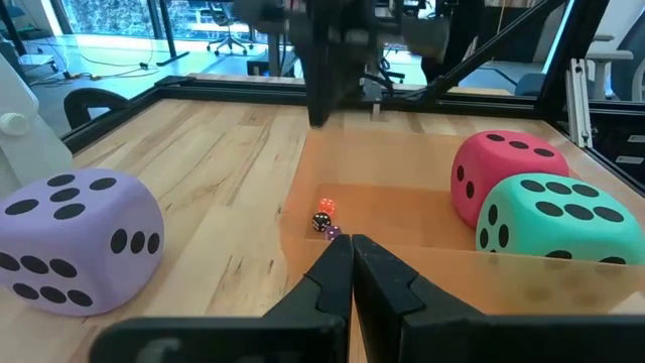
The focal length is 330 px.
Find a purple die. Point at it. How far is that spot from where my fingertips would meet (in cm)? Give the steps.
Where the fingertips would meet: pixel (355, 241), depth ≈ 11.0 cm
Purple die: pixel (82, 221), depth ≈ 20.2 cm
Ahead = object depth − fingertip depth = 20.2 − 11.0 = 9.2 cm
Right of the fingertips ≈ -16.1 cm
Down from the fingertips ≈ 0.4 cm
Straight-line distance = √(ahead² + right² + down²) = √(9.2² + (-16.1)² + 0.4²) = 18.5 cm
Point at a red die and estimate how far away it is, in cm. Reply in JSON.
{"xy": [500, 154], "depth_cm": 28.0}
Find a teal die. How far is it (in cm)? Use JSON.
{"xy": [549, 217], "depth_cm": 20.2}
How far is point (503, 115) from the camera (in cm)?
59.6
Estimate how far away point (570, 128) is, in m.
0.521
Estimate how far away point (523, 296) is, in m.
0.212
